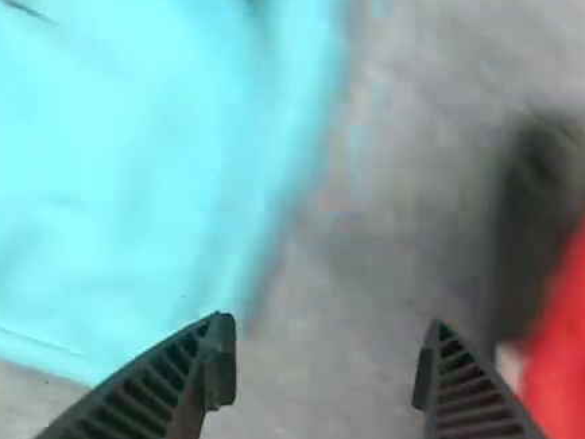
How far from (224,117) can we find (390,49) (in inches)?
2.47

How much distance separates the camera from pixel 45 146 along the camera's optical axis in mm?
190

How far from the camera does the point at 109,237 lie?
7.65 inches

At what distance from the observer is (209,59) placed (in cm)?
20.0

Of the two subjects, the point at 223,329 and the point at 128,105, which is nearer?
the point at 223,329

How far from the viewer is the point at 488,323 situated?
0.218m

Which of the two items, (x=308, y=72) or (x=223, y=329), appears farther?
(x=308, y=72)

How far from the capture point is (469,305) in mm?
221

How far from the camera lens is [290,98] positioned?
20.6 cm

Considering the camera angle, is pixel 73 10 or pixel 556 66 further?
pixel 556 66

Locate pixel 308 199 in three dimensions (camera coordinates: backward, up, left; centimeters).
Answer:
(-20.8, 0.7, -0.5)

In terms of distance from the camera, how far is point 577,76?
22.9 cm

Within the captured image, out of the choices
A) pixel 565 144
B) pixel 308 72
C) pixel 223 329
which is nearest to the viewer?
pixel 223 329

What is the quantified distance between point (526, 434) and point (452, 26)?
161mm

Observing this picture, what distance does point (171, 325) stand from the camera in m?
0.199

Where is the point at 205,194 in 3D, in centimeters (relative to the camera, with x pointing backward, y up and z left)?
(-20.1, 0.8, 2.9)

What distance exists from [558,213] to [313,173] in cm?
7.8

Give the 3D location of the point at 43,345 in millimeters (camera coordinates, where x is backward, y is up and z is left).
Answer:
(-191, -40, 79)

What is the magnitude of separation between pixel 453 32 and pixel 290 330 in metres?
0.119

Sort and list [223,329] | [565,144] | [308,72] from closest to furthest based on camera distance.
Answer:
[223,329]
[565,144]
[308,72]

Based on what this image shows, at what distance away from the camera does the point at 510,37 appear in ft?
0.730

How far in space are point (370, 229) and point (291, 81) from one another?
0.189ft
